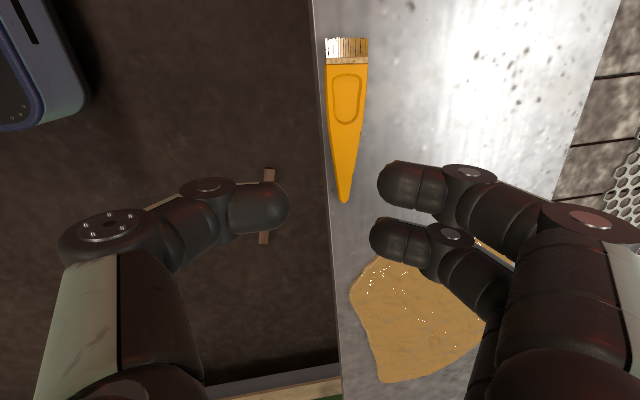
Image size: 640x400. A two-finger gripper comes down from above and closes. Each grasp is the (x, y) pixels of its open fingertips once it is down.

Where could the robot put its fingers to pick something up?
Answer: [[313, 130], [374, 127]]

